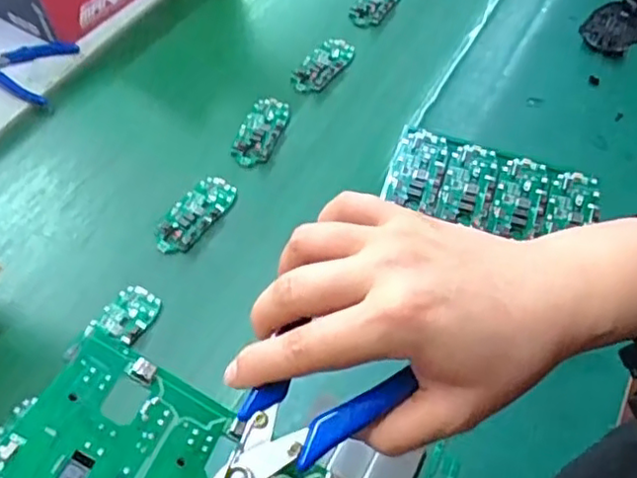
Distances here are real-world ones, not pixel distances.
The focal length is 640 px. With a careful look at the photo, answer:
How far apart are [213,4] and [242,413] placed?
713 mm

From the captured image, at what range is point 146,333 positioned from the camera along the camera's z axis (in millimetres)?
608

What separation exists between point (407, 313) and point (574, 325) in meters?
0.071

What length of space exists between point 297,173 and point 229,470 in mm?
505

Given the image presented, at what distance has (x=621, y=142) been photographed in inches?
28.85

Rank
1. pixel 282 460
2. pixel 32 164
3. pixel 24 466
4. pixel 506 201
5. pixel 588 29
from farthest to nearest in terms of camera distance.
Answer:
pixel 588 29 → pixel 32 164 → pixel 506 201 → pixel 282 460 → pixel 24 466

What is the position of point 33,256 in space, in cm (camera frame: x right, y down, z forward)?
(-27.9, 1.6, 65.9)

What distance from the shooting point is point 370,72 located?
0.794 meters

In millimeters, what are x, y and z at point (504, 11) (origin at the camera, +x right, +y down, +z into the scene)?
(250, -307, 839)

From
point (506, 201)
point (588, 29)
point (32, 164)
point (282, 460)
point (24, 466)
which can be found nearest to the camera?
point (24, 466)

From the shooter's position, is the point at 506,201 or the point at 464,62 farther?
the point at 464,62

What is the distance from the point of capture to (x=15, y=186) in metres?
0.688

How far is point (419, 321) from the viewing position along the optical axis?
232mm

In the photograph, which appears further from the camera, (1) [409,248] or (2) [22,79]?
(2) [22,79]

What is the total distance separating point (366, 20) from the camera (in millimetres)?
817

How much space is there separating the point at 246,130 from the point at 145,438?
1.664 feet

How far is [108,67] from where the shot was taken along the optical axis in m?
0.773

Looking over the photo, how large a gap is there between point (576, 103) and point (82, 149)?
0.578 m

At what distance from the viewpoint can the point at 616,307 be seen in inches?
10.02

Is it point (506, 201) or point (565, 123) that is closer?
point (506, 201)

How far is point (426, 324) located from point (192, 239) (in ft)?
1.480

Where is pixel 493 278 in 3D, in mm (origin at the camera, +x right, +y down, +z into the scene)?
(68, 16, 246)

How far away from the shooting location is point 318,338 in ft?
0.795
